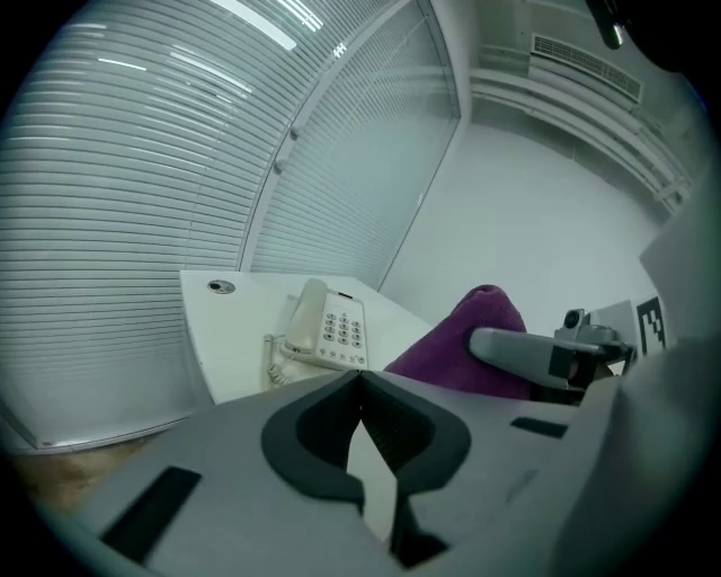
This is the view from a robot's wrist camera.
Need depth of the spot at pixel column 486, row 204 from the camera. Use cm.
Depth: 102.2 centimetres.

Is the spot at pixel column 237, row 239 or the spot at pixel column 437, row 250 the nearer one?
That's the spot at pixel column 237, row 239.

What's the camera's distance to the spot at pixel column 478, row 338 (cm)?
10.1 centimetres from the camera.

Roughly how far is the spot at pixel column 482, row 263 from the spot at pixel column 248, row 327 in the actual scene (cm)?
They're about 133.8 centimetres apart.

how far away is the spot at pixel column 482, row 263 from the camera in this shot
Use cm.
The camera is 105.8 centimetres from the spot at pixel column 482, row 263.

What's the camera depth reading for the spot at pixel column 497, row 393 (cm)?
Estimated at 9.5 centimetres.

